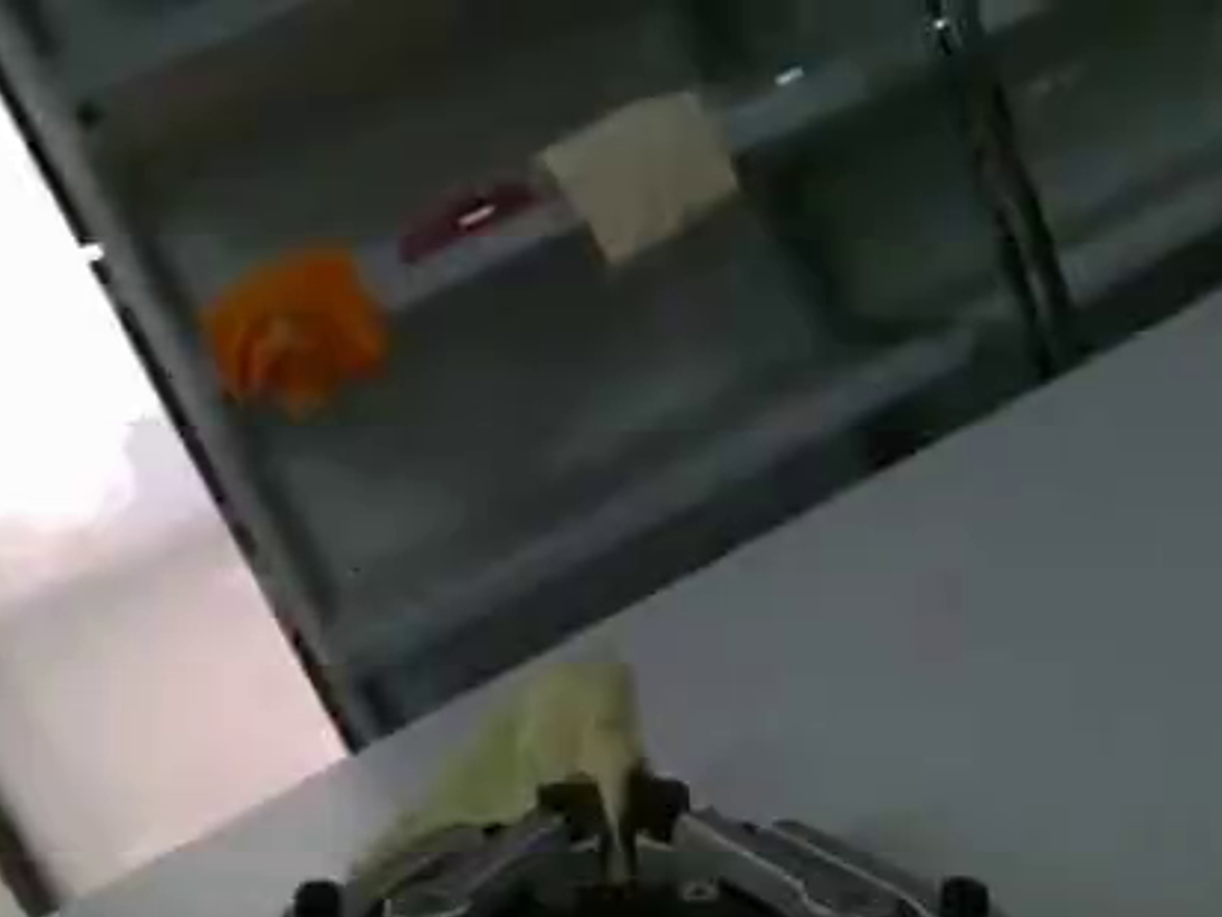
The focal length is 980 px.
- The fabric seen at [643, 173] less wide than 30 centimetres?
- Yes.
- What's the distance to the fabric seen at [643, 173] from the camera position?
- About 115.1 centimetres.
